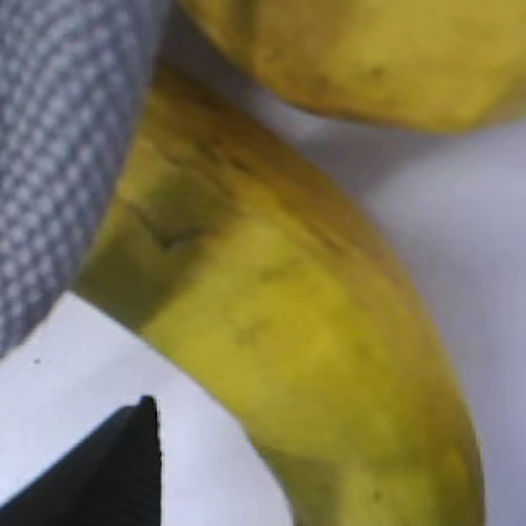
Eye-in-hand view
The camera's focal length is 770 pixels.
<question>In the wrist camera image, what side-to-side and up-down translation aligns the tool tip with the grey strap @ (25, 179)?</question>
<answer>Left: 3 cm / up: 5 cm.</answer>
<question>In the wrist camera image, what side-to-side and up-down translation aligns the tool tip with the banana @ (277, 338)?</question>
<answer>Left: 1 cm / up: 3 cm.</answer>
